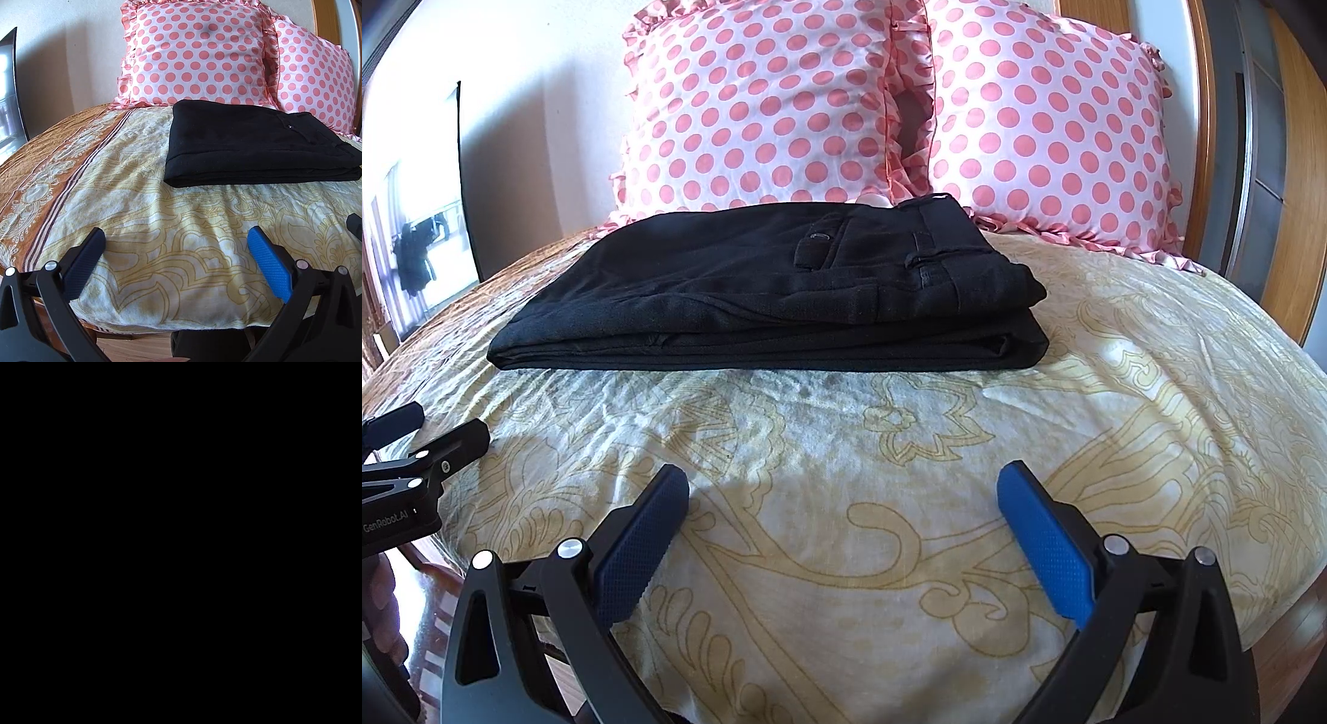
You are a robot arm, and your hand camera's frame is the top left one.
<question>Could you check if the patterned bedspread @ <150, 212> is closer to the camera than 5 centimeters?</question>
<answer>No.</answer>
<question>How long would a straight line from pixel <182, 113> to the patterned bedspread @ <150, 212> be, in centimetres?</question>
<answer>16.5 centimeters.</answer>
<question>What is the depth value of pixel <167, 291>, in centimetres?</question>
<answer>8.1 centimeters.</answer>
